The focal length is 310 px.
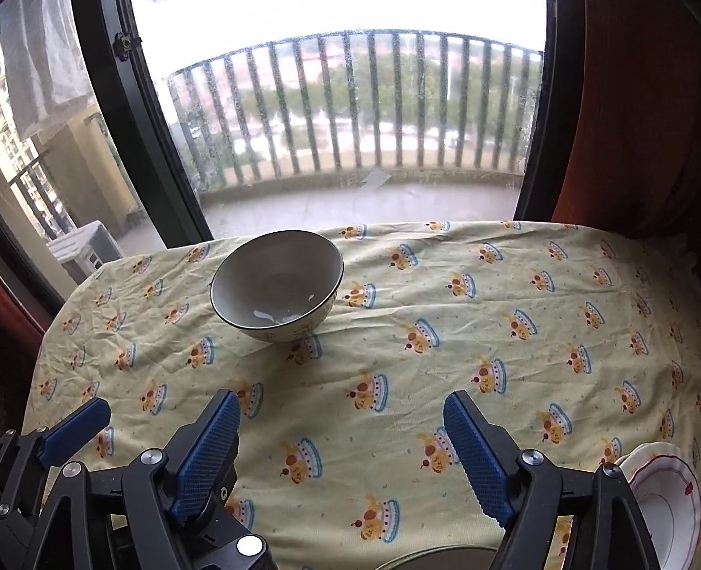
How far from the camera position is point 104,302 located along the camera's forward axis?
1.241ft

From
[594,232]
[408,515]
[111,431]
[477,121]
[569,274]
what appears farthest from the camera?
[477,121]

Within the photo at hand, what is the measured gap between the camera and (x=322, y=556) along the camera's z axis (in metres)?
0.17

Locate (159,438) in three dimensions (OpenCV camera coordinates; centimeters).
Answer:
(-19.4, 15.1, 23.7)

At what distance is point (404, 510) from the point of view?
19.1cm

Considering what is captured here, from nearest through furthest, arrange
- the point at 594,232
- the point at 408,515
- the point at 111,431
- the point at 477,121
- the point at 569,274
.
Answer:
the point at 408,515 → the point at 111,431 → the point at 569,274 → the point at 594,232 → the point at 477,121

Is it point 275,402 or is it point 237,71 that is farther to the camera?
point 237,71

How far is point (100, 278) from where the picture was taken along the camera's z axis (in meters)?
0.41

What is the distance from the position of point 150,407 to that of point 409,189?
0.58m

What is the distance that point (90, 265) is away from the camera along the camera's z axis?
3.642ft

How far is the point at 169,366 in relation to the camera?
0.969ft

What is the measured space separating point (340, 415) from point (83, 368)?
36.8cm

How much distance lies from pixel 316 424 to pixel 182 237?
0.53 metres

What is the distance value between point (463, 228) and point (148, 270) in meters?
0.48

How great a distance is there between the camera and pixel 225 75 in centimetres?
42.1

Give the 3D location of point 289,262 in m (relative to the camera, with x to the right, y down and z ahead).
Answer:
(-0.065, -0.024, 0.322)

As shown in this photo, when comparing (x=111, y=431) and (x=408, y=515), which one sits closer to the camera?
(x=408, y=515)

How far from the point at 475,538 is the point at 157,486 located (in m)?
0.23

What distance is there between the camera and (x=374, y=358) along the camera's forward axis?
11.31 inches

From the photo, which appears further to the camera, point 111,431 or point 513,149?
point 513,149

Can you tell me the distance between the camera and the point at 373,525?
18.4 centimetres

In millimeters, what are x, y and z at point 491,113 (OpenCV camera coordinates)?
(262, -325, 467)

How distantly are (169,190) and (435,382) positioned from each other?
578 millimetres
